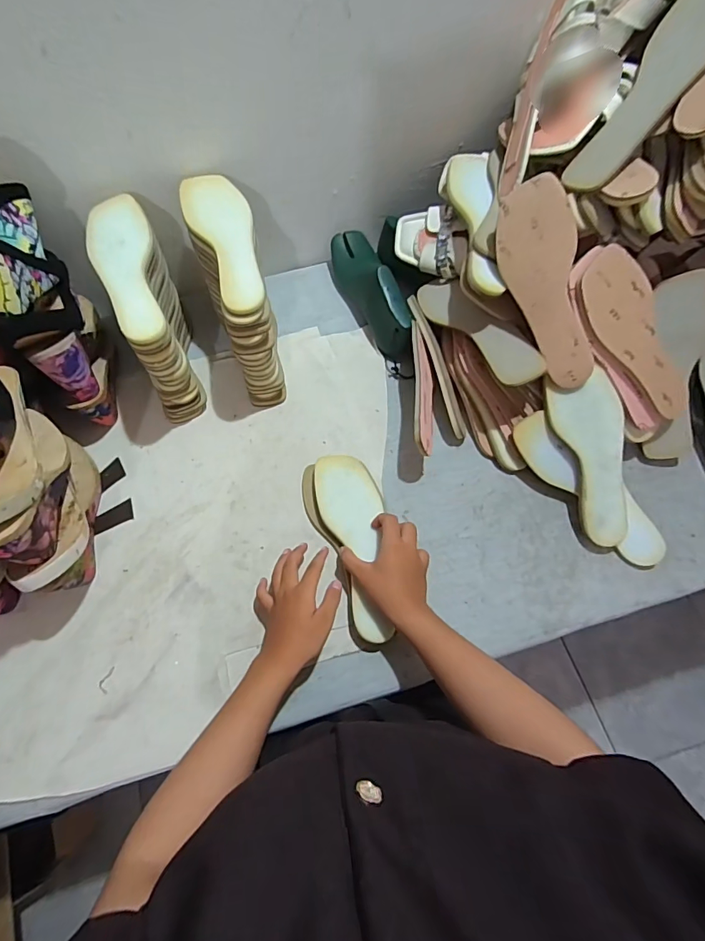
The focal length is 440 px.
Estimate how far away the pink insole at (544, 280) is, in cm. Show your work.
Endpoints: (536, 175), (564, 390)
Actual size ≈ 26.7 cm
Size in the image = √((564 - 536)² + (390 - 175)²) = 217 px
Depth = focal length × actual size / size in the image = 440 × 26.7 / 217 = 54.1 cm
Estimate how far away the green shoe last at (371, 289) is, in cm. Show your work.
Endpoints: (332, 238), (409, 355)
Actual size ≈ 22.9 cm
Size in the image = √((409 - 332)² + (355 - 238)²) = 140 px
Depth = focal length × actual size / size in the image = 440 × 22.9 / 140 = 72.0 cm
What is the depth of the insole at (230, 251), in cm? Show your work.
Endpoints: (200, 175), (253, 312)
Actual size ≈ 18.7 cm
Size in the image = √((253 - 200)² + (312 - 175)²) = 147 px
Depth = focal length × actual size / size in the image = 440 × 18.7 / 147 = 56.0 cm
